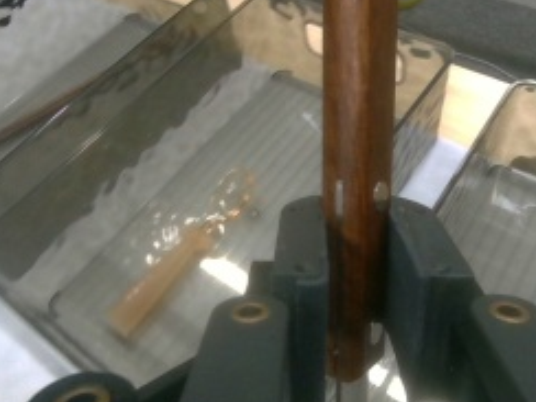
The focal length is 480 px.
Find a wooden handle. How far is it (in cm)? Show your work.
Pixel: (141, 299)
Edge pixels: (114, 330), (205, 229)
Size in pixels = sqrt((205 - 114)^2 + (330 - 229)^2) = 136 px
Physical size: about 8.3 cm
Distance = focal length * physical size / size in pixels = 480 * 8.3 / 136 = 29.3 cm
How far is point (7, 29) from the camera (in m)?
0.39
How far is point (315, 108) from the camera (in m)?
0.38
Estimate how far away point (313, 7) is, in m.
0.33
